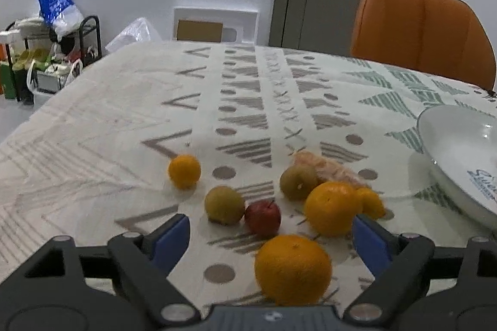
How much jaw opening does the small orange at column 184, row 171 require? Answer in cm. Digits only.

2.6

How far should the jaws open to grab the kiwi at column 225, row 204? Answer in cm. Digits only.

2.8

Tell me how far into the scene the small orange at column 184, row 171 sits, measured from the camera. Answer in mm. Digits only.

230

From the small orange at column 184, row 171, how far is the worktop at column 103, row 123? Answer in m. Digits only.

0.122

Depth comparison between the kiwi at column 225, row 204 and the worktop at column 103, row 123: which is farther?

worktop

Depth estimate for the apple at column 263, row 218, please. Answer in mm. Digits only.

204

